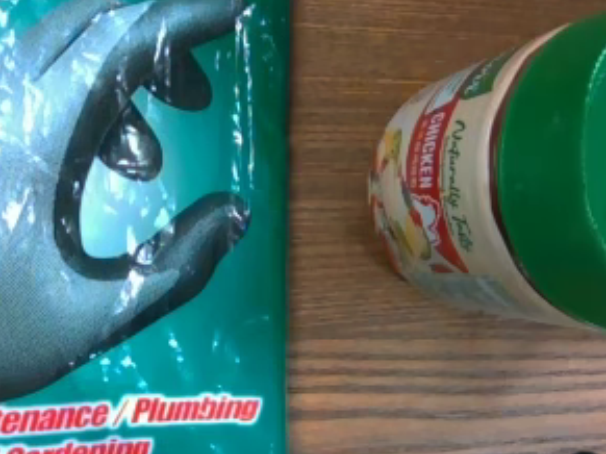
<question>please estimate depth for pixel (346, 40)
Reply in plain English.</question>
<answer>It's 0.196 meters away.</answer>
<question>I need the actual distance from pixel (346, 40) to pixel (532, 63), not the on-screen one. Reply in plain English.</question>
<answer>Roughly 0.071 meters in a straight line.</answer>
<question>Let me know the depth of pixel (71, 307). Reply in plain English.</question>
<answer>0.154 meters or so.</answer>
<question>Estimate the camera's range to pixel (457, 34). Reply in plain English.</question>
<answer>The camera is 0.208 meters from pixel (457, 34).</answer>
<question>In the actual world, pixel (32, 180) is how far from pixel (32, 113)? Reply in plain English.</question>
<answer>Roughly 0.016 meters.</answer>
